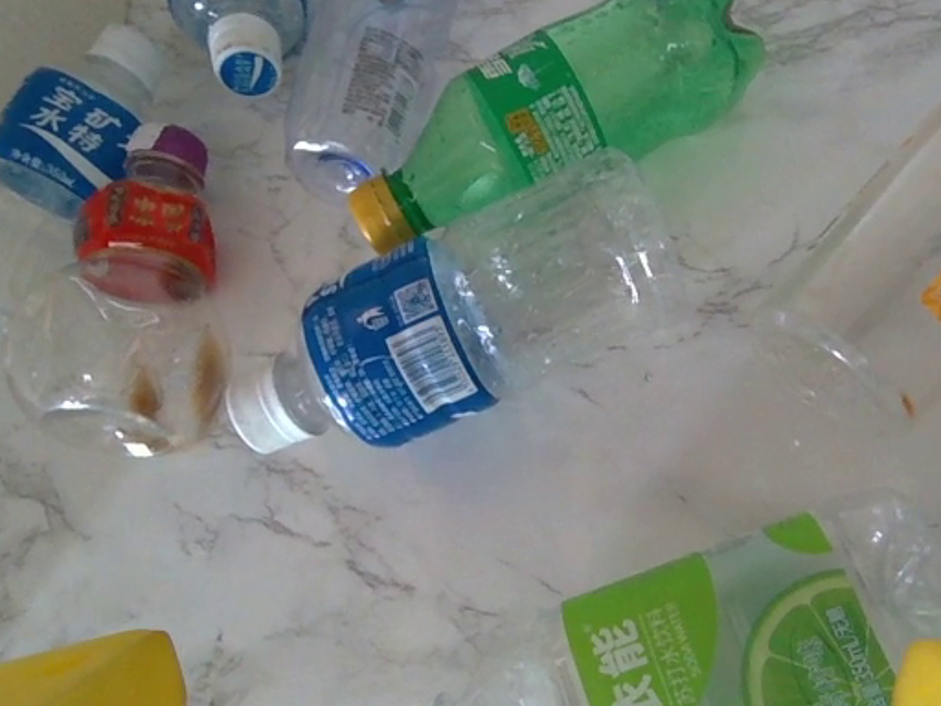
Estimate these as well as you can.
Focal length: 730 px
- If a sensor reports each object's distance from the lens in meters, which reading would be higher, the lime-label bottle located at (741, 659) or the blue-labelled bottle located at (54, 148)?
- the blue-labelled bottle
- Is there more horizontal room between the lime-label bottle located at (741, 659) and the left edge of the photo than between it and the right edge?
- yes
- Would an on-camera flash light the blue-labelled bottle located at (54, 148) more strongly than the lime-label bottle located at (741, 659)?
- no
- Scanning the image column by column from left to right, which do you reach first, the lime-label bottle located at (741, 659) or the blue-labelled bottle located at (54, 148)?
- the blue-labelled bottle
